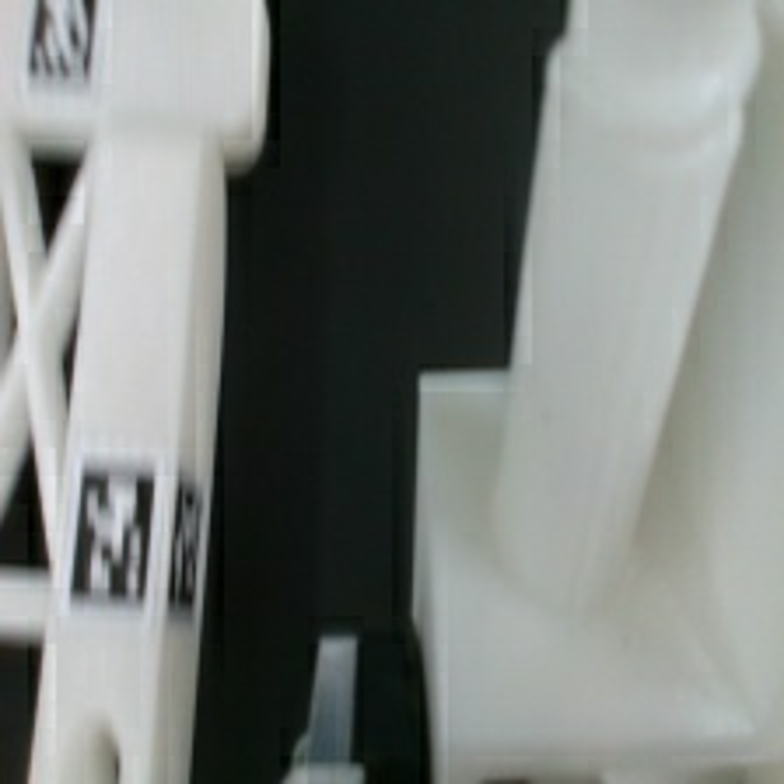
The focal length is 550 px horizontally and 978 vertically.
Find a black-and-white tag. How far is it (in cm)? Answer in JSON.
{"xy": [57, 43], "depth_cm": 17.5}
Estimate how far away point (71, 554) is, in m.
0.144
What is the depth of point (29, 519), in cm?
17.1
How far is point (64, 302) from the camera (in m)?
0.166
